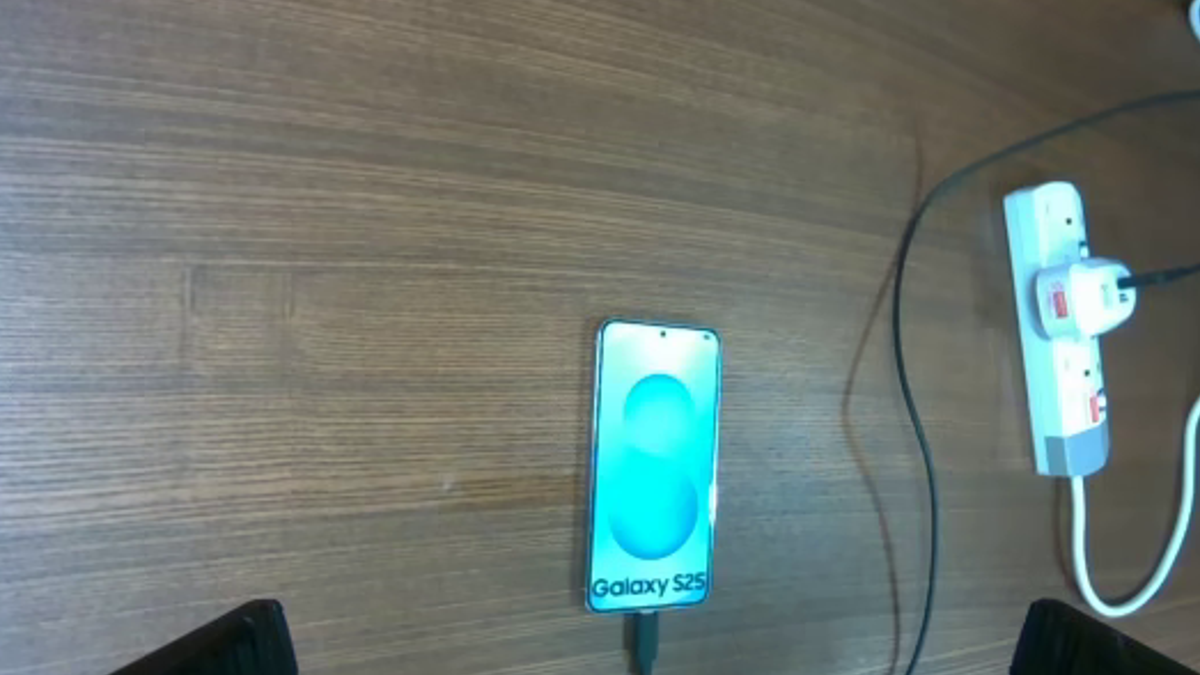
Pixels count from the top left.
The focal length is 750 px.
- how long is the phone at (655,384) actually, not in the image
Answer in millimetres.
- 145 mm, roughly.
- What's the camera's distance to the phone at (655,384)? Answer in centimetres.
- It's roughly 38.2 cm from the lens.
